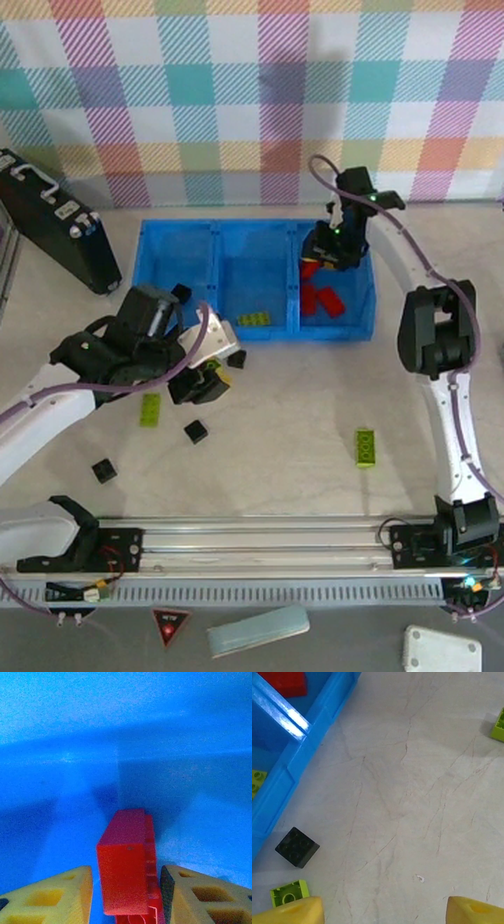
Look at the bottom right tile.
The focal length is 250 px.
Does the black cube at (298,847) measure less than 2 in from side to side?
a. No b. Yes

b

